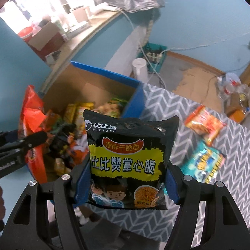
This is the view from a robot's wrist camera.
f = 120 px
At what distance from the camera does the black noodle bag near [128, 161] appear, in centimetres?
Approx. 8.7 centimetres.

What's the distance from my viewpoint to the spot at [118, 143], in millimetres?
Approx. 87 millimetres.

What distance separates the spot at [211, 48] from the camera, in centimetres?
Approx. 75.2 centimetres.

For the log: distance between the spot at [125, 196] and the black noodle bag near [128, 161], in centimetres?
Approx. 3.4 centimetres.

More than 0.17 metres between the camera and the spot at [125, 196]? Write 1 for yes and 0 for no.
0

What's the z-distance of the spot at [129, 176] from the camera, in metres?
Approx. 0.087 metres.

